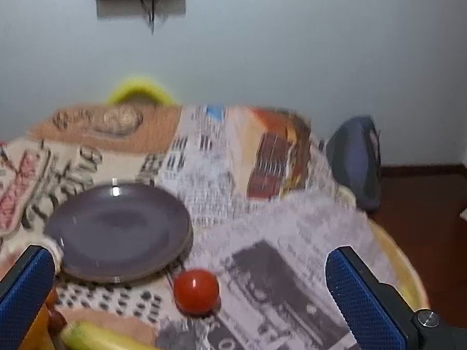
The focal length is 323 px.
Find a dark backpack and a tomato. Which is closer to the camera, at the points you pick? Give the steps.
Dark backpack: pixel (355, 160), depth ≈ 134.0 cm
Tomato: pixel (197, 291), depth ≈ 30.1 cm
Comparison: 30.1 < 134.0
Closer to the camera: tomato
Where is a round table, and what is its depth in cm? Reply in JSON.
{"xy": [402, 269], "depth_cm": 36.6}
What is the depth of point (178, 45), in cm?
141.5
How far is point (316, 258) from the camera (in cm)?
37.2
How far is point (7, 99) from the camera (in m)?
1.522
